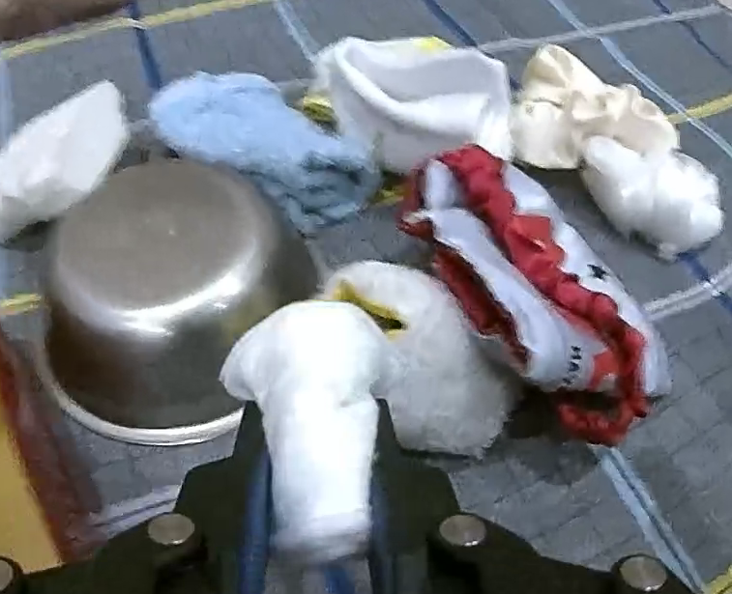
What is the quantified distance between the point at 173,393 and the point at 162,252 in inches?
1.93

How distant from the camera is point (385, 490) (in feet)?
0.294

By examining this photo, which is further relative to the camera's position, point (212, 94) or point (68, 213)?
point (212, 94)

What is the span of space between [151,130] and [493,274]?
0.724 feet

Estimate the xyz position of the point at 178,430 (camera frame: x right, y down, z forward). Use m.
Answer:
(-0.065, 0.048, 0.198)

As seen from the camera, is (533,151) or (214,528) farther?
(533,151)

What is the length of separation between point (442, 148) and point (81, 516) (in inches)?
7.78

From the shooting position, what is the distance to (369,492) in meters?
0.097

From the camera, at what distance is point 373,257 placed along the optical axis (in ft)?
0.832

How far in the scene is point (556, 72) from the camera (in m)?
0.279

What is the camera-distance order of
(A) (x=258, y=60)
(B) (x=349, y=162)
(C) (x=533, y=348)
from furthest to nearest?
(A) (x=258, y=60)
(B) (x=349, y=162)
(C) (x=533, y=348)

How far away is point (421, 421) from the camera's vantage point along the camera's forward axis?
0.581 ft

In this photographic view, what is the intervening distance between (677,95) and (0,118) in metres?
0.450

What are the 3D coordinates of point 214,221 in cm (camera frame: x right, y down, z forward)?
(-5.4, -2.7, 20.8)

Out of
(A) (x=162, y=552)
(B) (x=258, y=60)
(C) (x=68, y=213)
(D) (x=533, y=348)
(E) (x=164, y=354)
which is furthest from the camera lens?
(B) (x=258, y=60)

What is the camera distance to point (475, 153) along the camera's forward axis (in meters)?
0.211

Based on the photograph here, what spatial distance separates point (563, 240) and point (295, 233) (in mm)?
107

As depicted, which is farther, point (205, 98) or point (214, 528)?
point (205, 98)

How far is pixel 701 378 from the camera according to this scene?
0.216m

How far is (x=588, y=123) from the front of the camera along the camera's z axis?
25.7cm

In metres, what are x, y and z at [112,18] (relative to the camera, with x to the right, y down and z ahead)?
(-0.179, -0.199, 0.364)

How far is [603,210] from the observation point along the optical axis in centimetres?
26.3

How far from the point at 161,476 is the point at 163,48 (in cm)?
28.9
